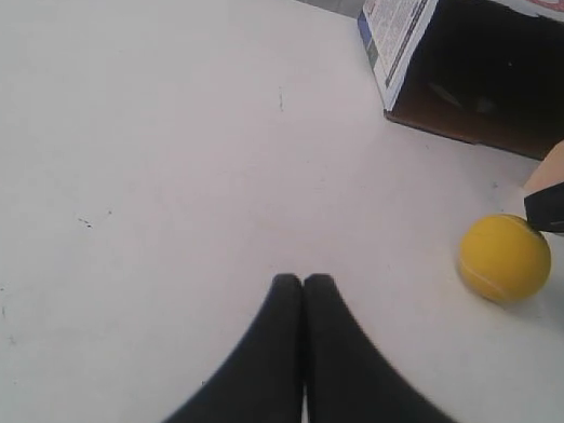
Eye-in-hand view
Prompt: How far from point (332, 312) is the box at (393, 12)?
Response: roughly 51.7 cm

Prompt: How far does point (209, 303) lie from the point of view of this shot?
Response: roughly 30.9 cm

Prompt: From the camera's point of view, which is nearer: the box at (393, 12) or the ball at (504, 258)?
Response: the ball

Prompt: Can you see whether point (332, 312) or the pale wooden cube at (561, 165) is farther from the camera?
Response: the pale wooden cube at (561, 165)

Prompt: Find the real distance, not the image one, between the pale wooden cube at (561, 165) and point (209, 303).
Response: roughly 33.1 cm

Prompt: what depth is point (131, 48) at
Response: roughly 48.0 cm

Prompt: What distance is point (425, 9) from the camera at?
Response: roughly 46.7 cm

